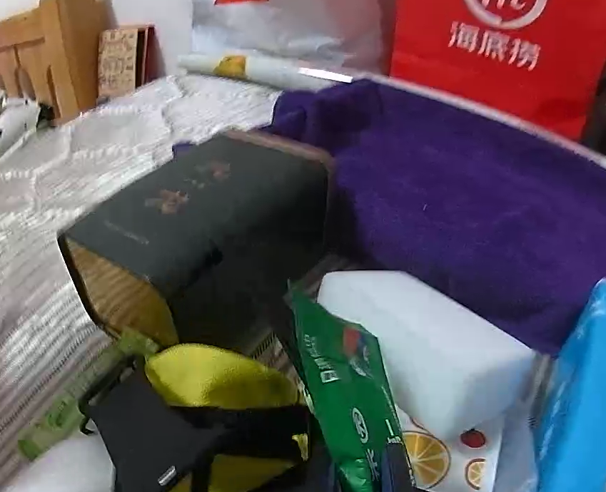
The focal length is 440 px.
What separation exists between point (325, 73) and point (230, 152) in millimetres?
267

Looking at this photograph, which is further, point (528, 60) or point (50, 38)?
point (50, 38)

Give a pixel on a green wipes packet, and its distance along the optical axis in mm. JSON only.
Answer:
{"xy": [350, 386], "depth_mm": 126}

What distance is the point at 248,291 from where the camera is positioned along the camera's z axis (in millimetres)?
200

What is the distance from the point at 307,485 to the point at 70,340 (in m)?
0.172

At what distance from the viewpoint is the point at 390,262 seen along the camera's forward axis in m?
0.234

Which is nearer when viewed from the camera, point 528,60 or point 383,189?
point 383,189

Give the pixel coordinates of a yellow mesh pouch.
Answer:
(221, 379)

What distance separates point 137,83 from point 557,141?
2.583ft

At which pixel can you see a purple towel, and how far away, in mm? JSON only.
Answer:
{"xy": [492, 194], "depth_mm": 316}

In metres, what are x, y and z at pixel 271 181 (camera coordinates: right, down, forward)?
(-0.015, -0.030, 0.202)

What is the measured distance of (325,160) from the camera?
0.226 meters

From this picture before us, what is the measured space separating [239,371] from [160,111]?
39.2 centimetres

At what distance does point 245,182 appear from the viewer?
0.199 m

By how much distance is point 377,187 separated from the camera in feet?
1.011

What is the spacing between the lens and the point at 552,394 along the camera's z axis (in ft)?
0.524

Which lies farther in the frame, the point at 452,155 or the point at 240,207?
the point at 452,155

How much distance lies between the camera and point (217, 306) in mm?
181

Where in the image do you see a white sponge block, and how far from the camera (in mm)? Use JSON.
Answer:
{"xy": [435, 344], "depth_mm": 151}

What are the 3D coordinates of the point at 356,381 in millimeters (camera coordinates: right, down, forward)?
(16, 41, 129)

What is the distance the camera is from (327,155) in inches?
9.06
